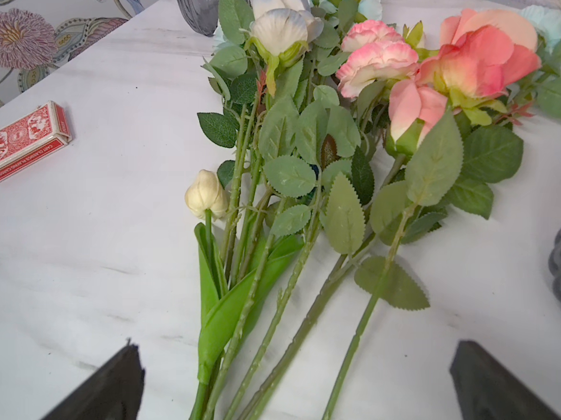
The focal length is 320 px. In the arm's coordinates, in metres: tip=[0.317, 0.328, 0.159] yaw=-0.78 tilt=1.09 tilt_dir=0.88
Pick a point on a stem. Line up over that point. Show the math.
Stem: pixel (407, 214)
Spot straight below the gripper: (331, 403)
Error right in the picture ≈ 0.060 m
Error up in the picture ≈ 0.100 m
Picture right, in the arm's axes = (cos(yaw), sin(yaw)) = (cos(-0.78), sin(-0.78)) = (0.711, -0.703)
Picture up, in the arm's axes = (-sin(yaw), cos(yaw)) = (0.703, 0.711)
Move = error right × picture right + error up × picture up = 0.060 × (0.711, -0.703) + 0.100 × (0.703, 0.711) = (0.113, 0.029) m
Target = tip + move = (0.317, 0.328) + (0.113, 0.029) = (0.430, 0.357) m
Distance to move = √(0.113² + 0.029²) = 0.117 m
Lined up before the move (within 0.02 m)? 0.117 ≥ 0.02, so no
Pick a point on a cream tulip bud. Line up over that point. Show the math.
Cream tulip bud: pixel (206, 194)
Spot straight below the gripper: (331, 403)
Error right in the picture ≈ -0.097 m
Error up in the picture ≈ 0.139 m
Picture right, in the arm's axes = (cos(yaw), sin(yaw)) = (cos(-0.78), sin(-0.78)) = (0.711, -0.703)
Picture up, in the arm's axes = (-sin(yaw), cos(yaw)) = (0.703, 0.711)
Move = error right × picture right + error up × picture up = -0.097 × (0.711, -0.703) + 0.139 × (0.703, 0.711) = (0.029, 0.167) m
Target = tip + move = (0.317, 0.328) + (0.029, 0.167) = (0.346, 0.495) m
Distance to move = √(0.029² + 0.167²) = 0.169 m
Lined up before the move (within 0.02 m)? 0.169 ≥ 0.02, so no
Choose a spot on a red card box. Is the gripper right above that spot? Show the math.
Red card box: pixel (36, 134)
Spot straight below the gripper: (331, 403)
Error right in the picture ≈ -0.330 m
Error up in the picture ≈ 0.249 m
Picture right, in the arm's axes = (cos(yaw), sin(yaw)) = (cos(-0.78), sin(-0.78)) = (0.711, -0.703)
Picture up, in the arm's axes = (-sin(yaw), cos(yaw)) = (0.703, 0.711)
Move = error right × picture right + error up × picture up = -0.330 × (0.711, -0.703) + 0.249 × (0.703, 0.711) = (-0.060, 0.409) m
Target = tip + move = (0.317, 0.328) + (-0.060, 0.409) = (0.257, 0.737) m
Distance to move = √((-0.060)² + 0.409²) = 0.413 m
Lined up (within 0.02 m)? 0.413 ≥ 0.02, so no
